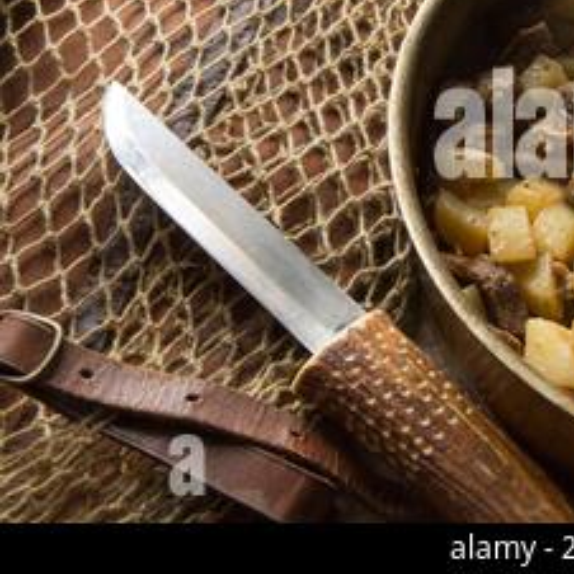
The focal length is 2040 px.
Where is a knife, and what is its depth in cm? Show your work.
Location: (339, 339)
Endpoints: (105, 105), (552, 521)
Size in the image = √((552 - 105)² + (521 - 105)²) = 611 px
Actual size ≈ 19.9 cm
Distance from the camera = focal length × actual size / size in the image = 2040 × 19.9 / 611 = 66.4 cm
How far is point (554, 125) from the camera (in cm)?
75.2
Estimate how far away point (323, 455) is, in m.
0.673
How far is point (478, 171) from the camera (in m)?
0.737
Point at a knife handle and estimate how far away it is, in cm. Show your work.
Location: (427, 427)
Endpoints: (323, 349), (565, 521)
Size in the image = √((565 - 323)² + (521 - 349)²) = 297 px
Actual size ≈ 9.6 cm
Distance from the camera = focal length × actual size / size in the image = 2040 × 9.6 / 297 = 65.9 cm
